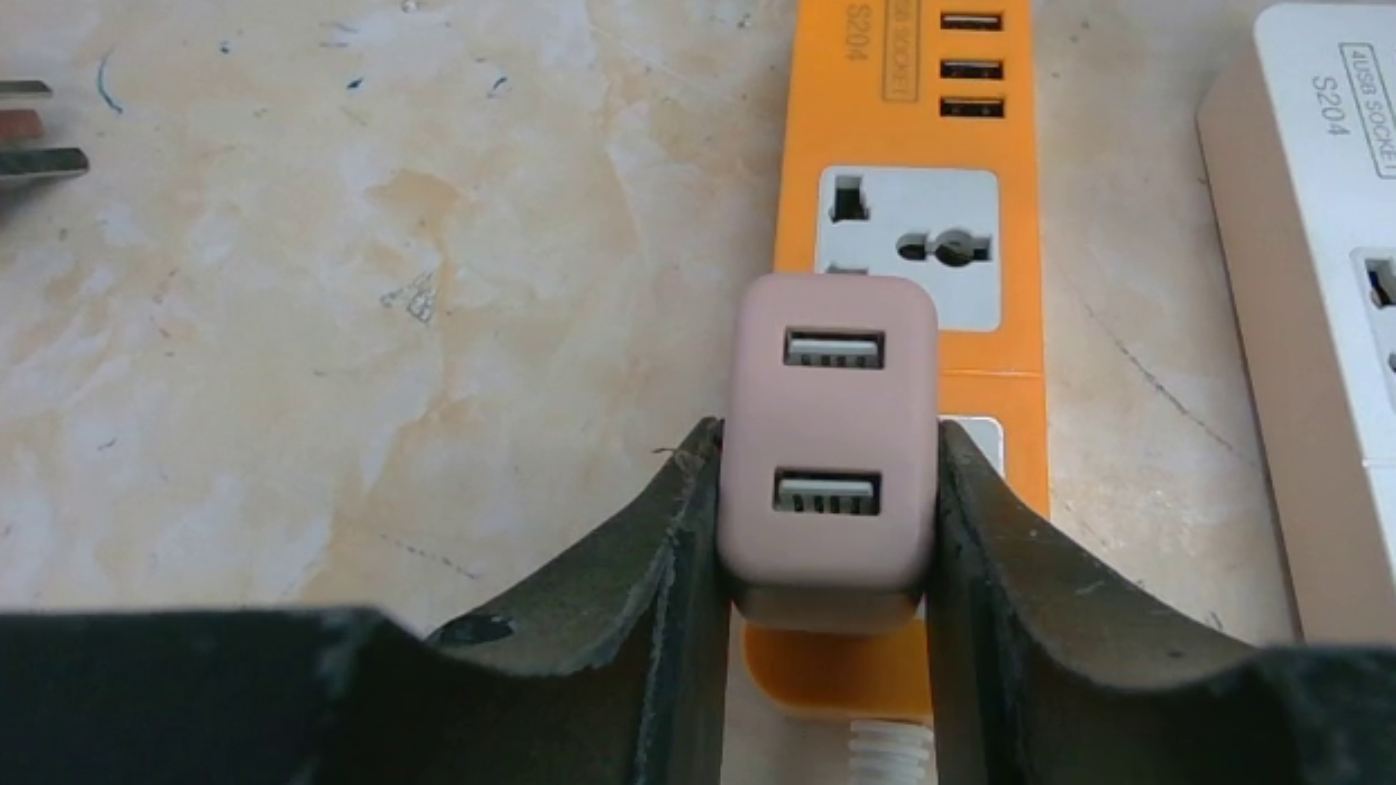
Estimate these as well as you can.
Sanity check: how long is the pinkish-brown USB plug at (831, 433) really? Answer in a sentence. End to end, the pinkish-brown USB plug at (831, 433) spans about 4.4 cm.
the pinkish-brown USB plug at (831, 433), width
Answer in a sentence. To grasp the pinkish-brown USB plug at (831, 433), the gripper must open about 2.6 cm.
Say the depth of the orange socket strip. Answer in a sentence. The z-distance from the camera to the orange socket strip is 19.4 cm.
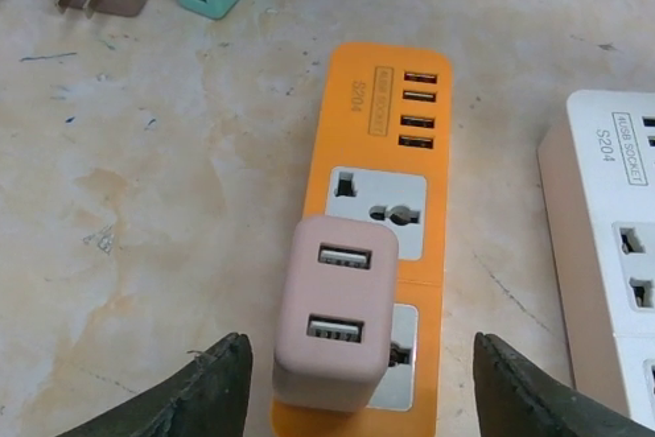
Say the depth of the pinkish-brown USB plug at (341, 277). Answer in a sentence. The z-distance from the camera to the pinkish-brown USB plug at (341, 277) is 13.2 cm.
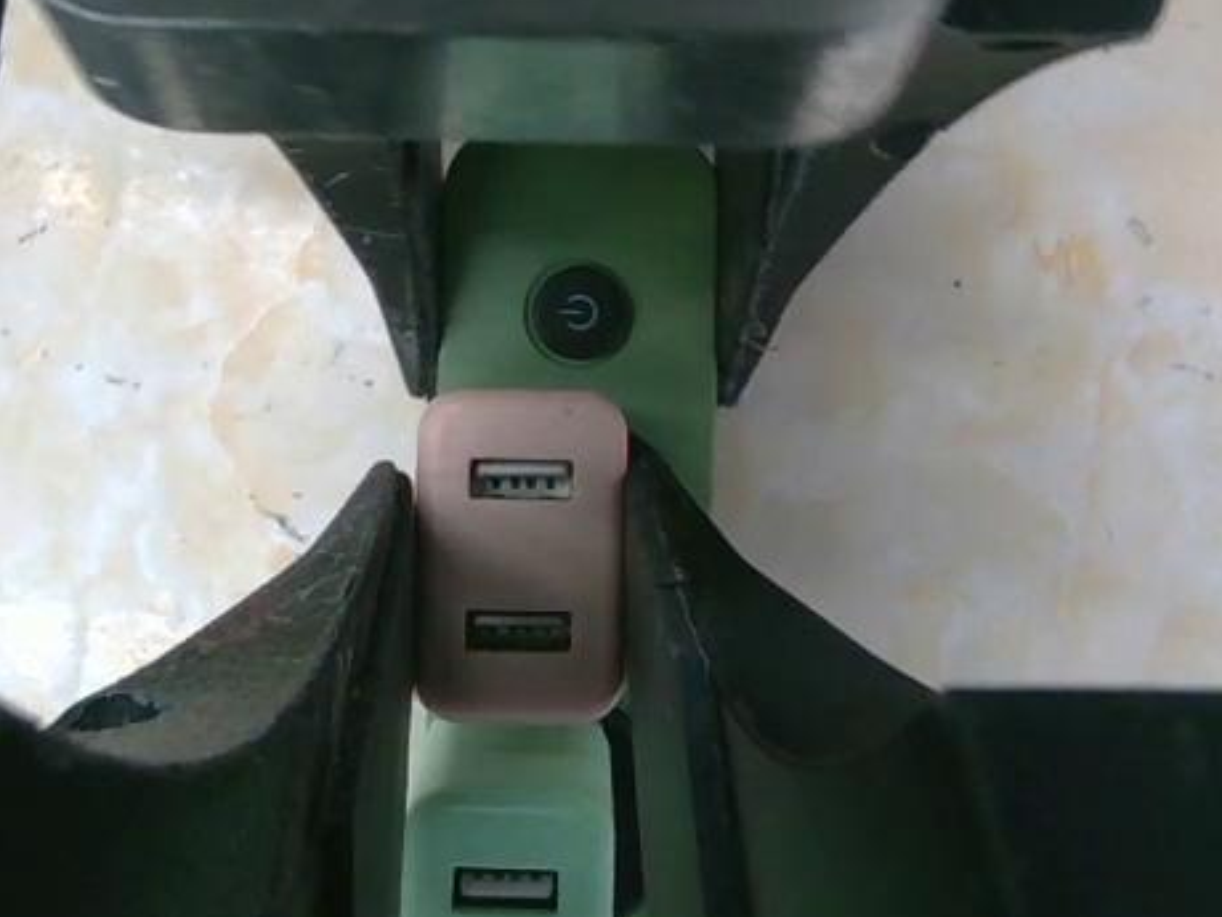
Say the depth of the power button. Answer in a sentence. The z-distance from the camera to the power button is 18.4 cm.
